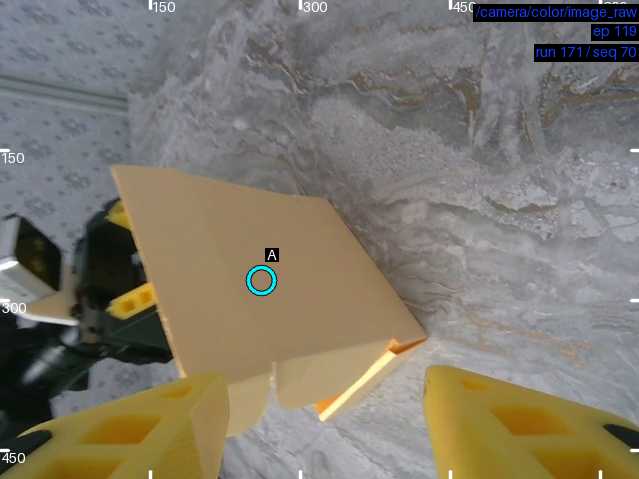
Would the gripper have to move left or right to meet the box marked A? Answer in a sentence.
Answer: The side of the gripper that the box marked A is on is the left.
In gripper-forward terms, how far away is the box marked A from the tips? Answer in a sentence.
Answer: The axial distance from the jaws to the box marked A is 4.6 inches.
